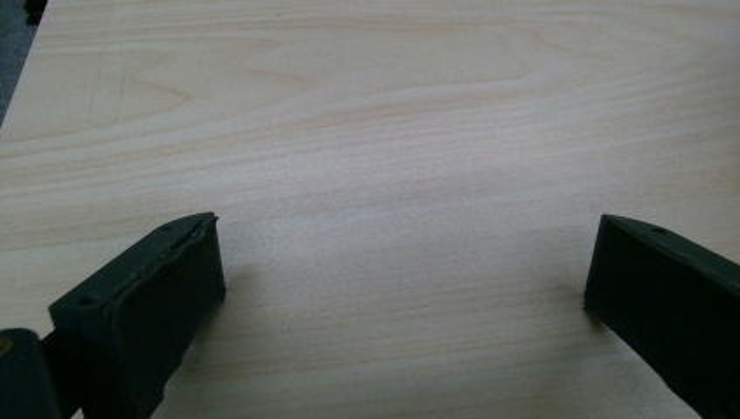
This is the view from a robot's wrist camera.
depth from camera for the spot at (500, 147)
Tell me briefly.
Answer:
Roughly 119 millimeters from the viewpoint.
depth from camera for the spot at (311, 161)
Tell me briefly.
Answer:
Roughly 118 millimeters from the viewpoint.
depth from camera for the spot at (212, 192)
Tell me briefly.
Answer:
Roughly 113 millimeters from the viewpoint.
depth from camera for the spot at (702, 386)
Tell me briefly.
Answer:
Roughly 62 millimeters from the viewpoint.
